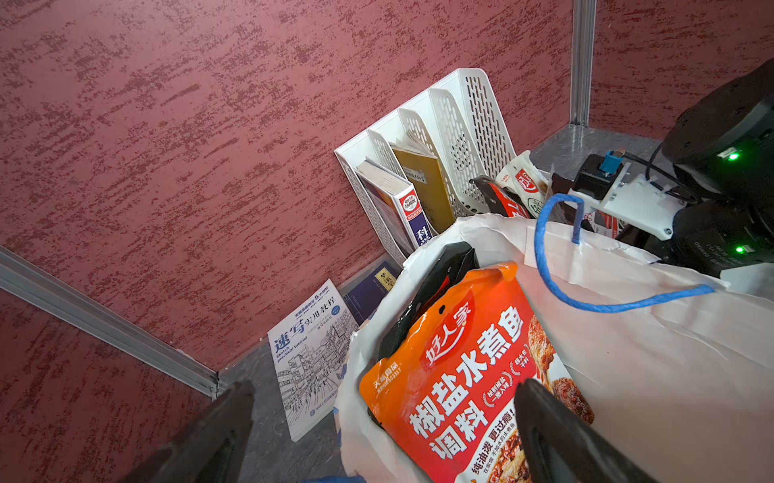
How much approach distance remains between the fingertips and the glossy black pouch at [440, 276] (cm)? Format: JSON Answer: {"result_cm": 16.1}
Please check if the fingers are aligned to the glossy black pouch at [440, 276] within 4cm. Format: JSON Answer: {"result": false}
